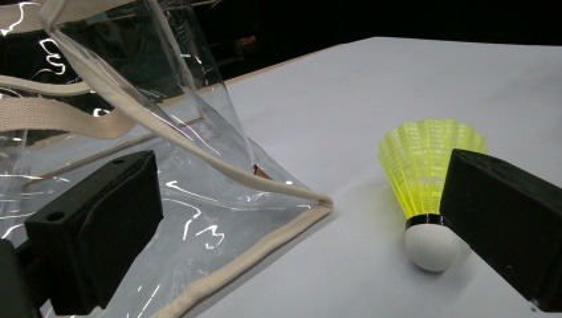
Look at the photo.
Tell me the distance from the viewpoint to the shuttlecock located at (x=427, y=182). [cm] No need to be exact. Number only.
16
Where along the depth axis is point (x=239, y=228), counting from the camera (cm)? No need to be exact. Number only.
20
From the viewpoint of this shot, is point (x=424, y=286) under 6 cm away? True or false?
False
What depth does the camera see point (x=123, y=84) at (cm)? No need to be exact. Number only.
18
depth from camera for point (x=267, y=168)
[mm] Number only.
257
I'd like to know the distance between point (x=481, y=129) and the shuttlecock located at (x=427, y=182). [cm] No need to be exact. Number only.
16
